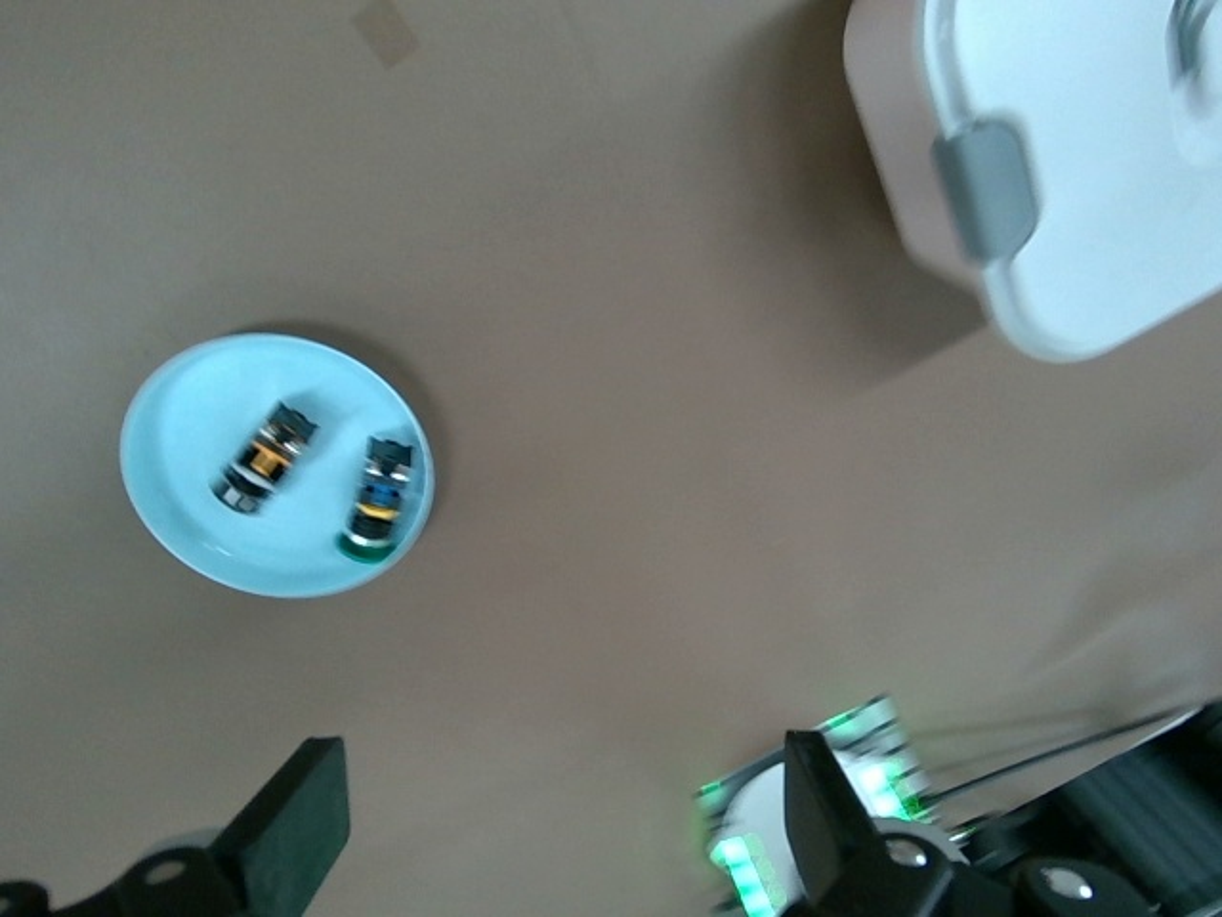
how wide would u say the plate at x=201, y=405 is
My estimate is 7.5 inches.

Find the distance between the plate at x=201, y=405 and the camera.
Looks like 18.4 inches.

